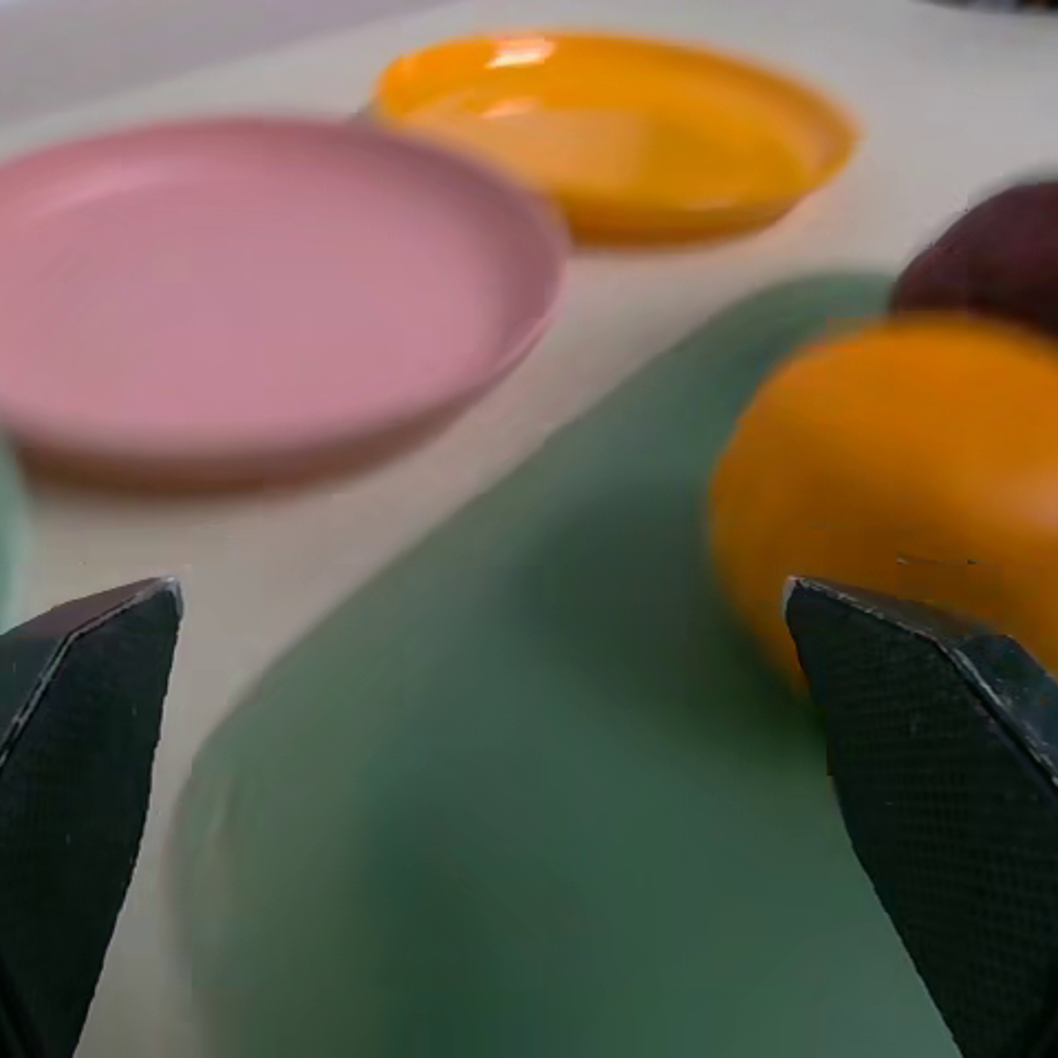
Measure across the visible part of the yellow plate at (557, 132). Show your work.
Physical size ≈ 19.0 cm
Edge pixels: (378, 116), (846, 158)
Size in the image = √((846 − 378)² + (158 − 116)²) = 470 px
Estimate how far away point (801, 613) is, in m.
0.10
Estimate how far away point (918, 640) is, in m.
0.08
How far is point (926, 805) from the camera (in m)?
0.07
